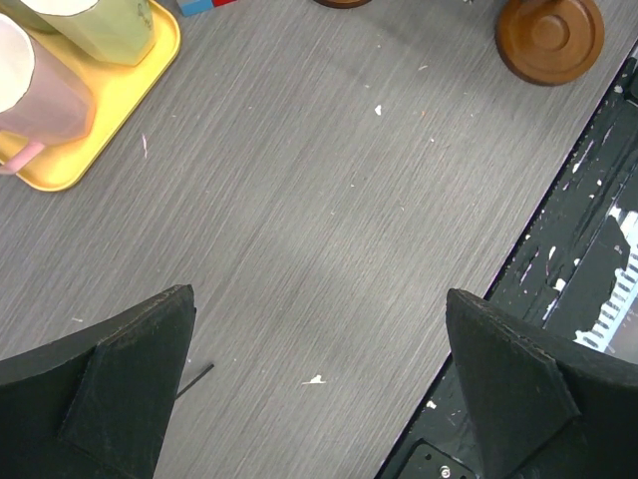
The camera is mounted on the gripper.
The brown coaster near (550, 30) right of the gripper? -> yes
Please report the left/right offset of the yellow tray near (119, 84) from the gripper. (Unit: cm) -> 20.9 cm to the left, approximately.
Q: lateral offset of the mug near (1, 84) from the end effector's fingertips. (Unit: cm) -> Should be 24.3 cm to the left.
How much reach is still needed along the approach axis to get level with the yellow tray, in cm? -> I'd say 32.2 cm.
